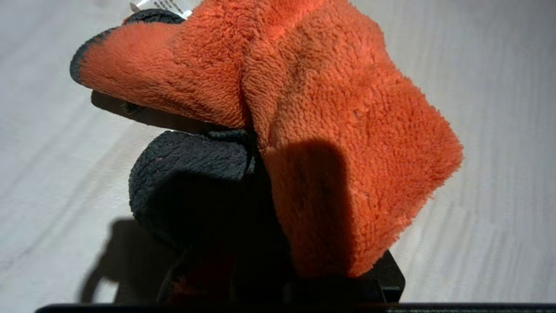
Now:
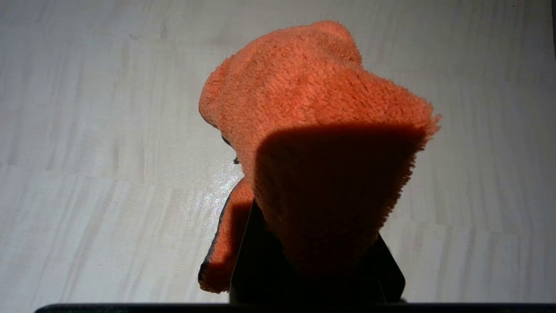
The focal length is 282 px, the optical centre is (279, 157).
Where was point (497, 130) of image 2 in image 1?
out of view
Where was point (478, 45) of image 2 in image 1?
out of view
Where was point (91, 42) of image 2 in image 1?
out of view
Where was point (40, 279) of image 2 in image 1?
[35, 176]
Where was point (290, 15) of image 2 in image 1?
out of view
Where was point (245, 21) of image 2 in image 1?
out of view
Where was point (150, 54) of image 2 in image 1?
out of view
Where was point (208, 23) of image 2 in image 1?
out of view
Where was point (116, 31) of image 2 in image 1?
out of view
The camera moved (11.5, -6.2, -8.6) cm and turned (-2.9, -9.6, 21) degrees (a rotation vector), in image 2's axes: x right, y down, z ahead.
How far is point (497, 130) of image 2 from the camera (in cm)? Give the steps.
Same point in image 1: out of view, so can't triangulate
Depth by eye ≈ 23.9 cm
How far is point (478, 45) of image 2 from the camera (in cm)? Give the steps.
Same point in image 1: out of view, so can't triangulate
Depth by eye ≈ 25.5 cm
